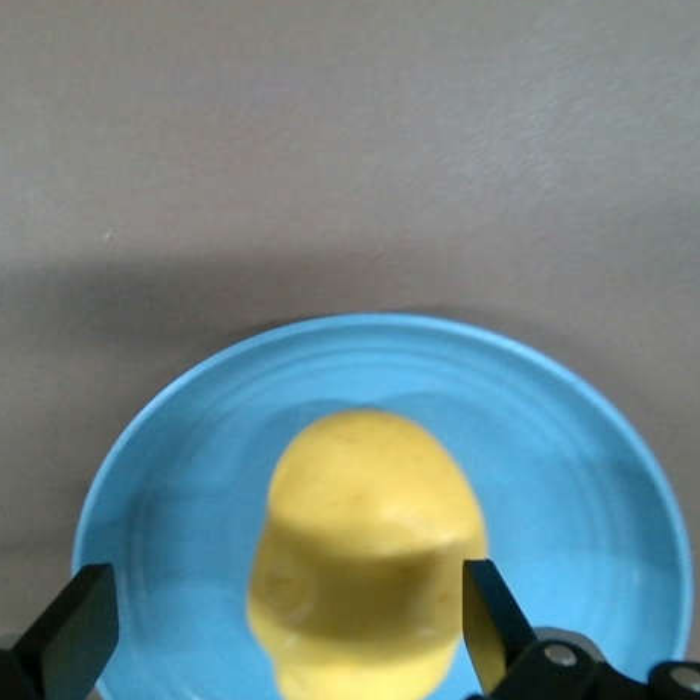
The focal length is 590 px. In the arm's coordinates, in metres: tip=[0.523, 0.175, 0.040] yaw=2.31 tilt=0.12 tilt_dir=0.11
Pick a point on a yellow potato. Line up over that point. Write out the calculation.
Yellow potato: at (375, 522)
Spot straight below the gripper: (292, 567)
Gap right in the image ~ 0.023 m
Gap up in the image ~ 0.013 m
Image right, in the arm's axes = (cos(yaw), sin(yaw)) = (cos(2.31), sin(2.31)) = (-0.674, 0.739)
Image up, in the arm's axes = (-sin(yaw), cos(yaw)) = (-0.739, -0.674)
Move = gap right * image right + gap up * image up = 0.023 * (-0.674, 0.739) + 0.013 * (-0.739, -0.674) = (-0.025, 0.008) m
Target = tip + move = (0.523, 0.175) + (-0.025, 0.008) = (0.498, 0.183) m
Length of the move = sqrt((-0.025)**2 + 0.008**2) = 0.026 m
Lined up already (within 0.02 m)? 0.026 >= 0.02, so no
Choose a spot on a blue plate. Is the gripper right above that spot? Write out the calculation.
Blue plate: at (588, 534)
Spot straight below the gripper: (292, 567)
Gap right in the image ~ 0.094 m
Gap up in the image ~ -0.005 m (measured parallel to the ground, though from here the point appears above the landing spot)
Image right, in the arm's axes = (cos(yaw), sin(yaw)) = (cos(2.31), sin(2.31)) = (-0.674, 0.739)
Image up, in the arm's axes = (-sin(yaw), cos(yaw)) = (-0.739, -0.674)
Move = gap right * image right + gap up * image up = 0.094 * (-0.674, 0.739) + (-0.005) * (-0.739, -0.674) = (-0.060, 0.073) m
Target = tip + move = (0.523, 0.175) + (-0.060, 0.073) = (0.463, 0.248) m
Length of the move = sqrt((-0.060)**2 + 0.073**2) = 0.094 m
Lined up (within 0.02 m)? 0.094 >= 0.02, so no
